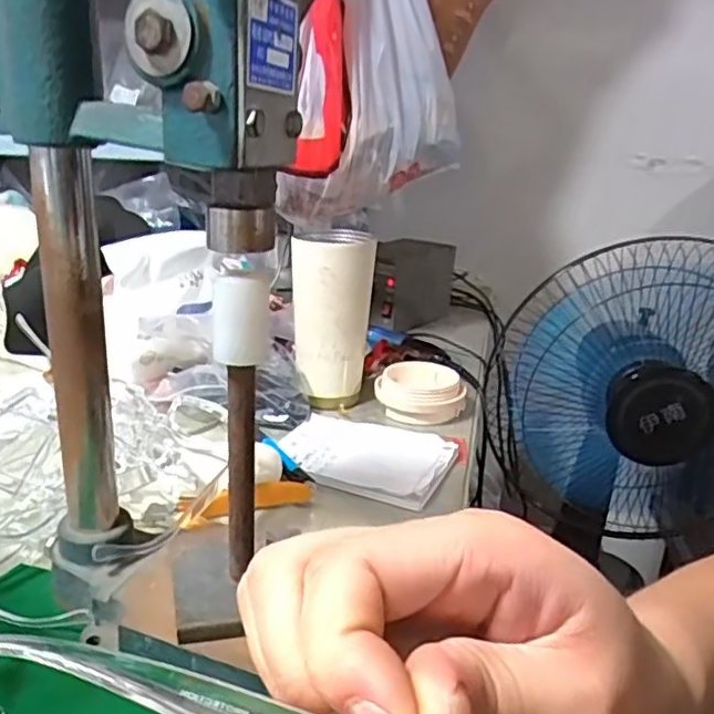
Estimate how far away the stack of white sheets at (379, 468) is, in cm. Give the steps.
Endpoints: (281, 438), (444, 478)
Real size ≈ 14.4 cm
Size in the image = √((444 - 281)² + (478 - 438)²) = 168 px
Focal length ≈ 690 px
Depth = focal length × real size / size in the image = 690 × 14.4 / 168 = 59.1 cm
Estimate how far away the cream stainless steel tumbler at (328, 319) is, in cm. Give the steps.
Endpoints: (333, 230), (333, 408)
Real size ≈ 17.7 cm
Size in the image = 408 - 230 = 178 px
Depth = focal length × real size / size in the image = 690 × 17.7 / 178 = 68.6 cm
